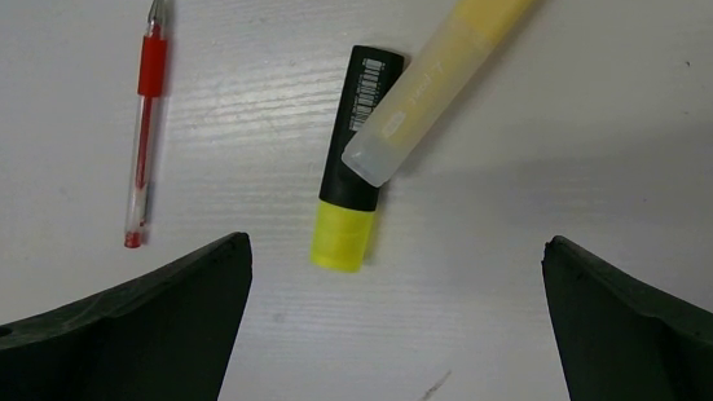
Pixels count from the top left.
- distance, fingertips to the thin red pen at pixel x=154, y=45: 17.9 cm
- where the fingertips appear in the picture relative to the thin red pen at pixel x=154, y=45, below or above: below
